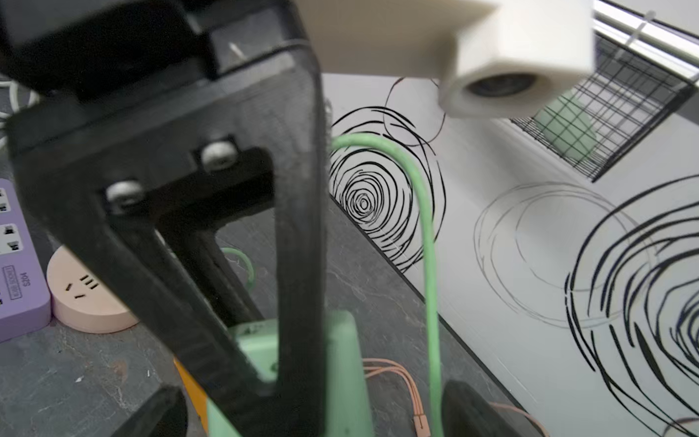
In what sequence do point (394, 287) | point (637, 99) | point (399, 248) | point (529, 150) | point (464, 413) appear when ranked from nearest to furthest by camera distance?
point (464, 413) < point (637, 99) < point (529, 150) < point (394, 287) < point (399, 248)

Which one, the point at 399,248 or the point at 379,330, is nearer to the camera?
the point at 379,330

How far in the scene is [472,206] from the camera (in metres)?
0.57

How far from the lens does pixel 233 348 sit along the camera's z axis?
7.5 cm

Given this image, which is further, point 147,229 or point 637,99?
point 637,99

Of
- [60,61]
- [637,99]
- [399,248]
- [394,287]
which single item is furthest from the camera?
[399,248]

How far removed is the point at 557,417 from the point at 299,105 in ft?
2.07

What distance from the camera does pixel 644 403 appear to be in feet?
1.56

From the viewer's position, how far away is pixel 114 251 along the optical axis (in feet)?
0.21

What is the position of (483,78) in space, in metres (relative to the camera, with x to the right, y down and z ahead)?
(0.038, -0.038, 0.099)

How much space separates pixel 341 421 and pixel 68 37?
0.299ft

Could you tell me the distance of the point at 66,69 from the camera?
0.06m

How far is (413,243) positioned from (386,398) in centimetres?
28.3

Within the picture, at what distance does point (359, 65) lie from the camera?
10.6 centimetres

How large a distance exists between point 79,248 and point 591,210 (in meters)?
0.56

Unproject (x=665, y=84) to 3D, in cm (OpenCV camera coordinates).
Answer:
(32.9, -13.3, 38.6)

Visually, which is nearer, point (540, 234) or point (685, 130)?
point (685, 130)

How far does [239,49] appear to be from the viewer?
0.211 ft

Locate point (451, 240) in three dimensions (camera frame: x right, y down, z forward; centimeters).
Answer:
(17.1, 3.5, 59.4)

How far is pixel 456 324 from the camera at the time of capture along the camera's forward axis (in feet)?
1.97

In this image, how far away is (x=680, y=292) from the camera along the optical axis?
44.0cm

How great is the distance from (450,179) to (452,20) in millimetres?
513

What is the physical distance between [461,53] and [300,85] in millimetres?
53
